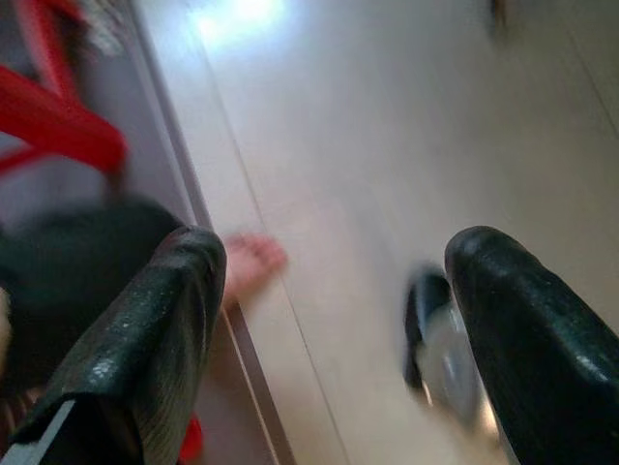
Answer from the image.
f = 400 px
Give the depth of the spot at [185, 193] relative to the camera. About 669mm.
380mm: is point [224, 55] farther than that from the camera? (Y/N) Y.
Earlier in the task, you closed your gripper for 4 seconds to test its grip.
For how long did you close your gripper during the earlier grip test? You closed it for 4 seconds.
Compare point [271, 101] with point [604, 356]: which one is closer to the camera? Point [604, 356].
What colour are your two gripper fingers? Black
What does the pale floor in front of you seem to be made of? Smooth tiles
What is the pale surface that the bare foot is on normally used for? It is a floor, normally used for walking and standing on.
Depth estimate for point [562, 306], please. About 64mm.
